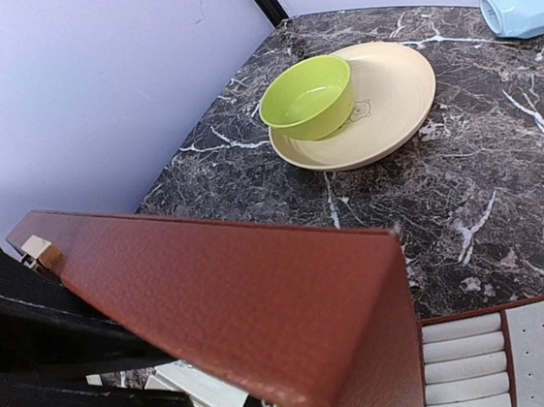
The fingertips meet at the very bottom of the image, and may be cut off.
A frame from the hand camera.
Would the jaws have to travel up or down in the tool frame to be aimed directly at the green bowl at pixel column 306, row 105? up
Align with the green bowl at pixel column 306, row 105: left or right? right
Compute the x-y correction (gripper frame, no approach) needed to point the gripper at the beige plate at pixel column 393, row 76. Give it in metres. right 0.135, up 0.098
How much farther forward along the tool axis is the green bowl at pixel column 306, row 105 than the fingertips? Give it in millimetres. 345
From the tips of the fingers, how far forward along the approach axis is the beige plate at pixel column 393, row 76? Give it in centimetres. 32.3
